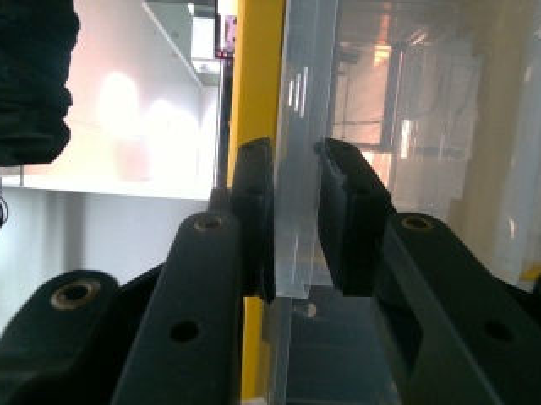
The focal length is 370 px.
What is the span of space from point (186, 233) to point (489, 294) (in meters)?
0.057

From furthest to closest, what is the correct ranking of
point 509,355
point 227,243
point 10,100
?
point 10,100
point 227,243
point 509,355

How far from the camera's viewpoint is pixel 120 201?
1.601 metres

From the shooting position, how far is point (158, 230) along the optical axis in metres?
1.620

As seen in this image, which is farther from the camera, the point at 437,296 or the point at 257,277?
the point at 257,277

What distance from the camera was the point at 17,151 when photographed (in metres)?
1.310

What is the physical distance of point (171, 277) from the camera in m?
0.065

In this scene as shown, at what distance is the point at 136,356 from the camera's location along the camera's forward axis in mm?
50

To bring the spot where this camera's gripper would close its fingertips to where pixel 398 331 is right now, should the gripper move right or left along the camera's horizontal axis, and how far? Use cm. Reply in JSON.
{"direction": "right", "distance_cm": 2.3}

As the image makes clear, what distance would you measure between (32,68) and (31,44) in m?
0.077

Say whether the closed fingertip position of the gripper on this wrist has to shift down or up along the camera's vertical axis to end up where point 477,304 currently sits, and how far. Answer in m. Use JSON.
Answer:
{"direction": "down", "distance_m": 0.021}

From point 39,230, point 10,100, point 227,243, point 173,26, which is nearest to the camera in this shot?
point 227,243

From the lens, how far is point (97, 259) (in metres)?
1.613

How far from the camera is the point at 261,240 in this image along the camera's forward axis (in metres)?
0.089

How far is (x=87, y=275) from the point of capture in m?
0.068

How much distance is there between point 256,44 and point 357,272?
91 mm

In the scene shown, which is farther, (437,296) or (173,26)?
(173,26)

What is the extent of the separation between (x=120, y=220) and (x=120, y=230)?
45mm

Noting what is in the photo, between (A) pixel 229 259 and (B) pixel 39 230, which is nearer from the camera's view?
(A) pixel 229 259

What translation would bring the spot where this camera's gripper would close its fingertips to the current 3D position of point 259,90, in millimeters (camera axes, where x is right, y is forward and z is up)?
(-8, 29, 37)

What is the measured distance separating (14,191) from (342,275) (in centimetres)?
185.7

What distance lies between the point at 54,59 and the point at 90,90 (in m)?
0.921

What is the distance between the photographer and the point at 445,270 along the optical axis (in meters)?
0.067

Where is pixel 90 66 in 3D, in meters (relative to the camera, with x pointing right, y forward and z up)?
(-1.085, 2.193, 0.821)

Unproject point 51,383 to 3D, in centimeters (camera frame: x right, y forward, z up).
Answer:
(-3.0, 4.9, -2.5)

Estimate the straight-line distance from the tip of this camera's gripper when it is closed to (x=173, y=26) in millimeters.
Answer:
3329

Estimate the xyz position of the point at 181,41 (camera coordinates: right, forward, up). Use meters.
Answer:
(-0.752, 3.095, 1.369)
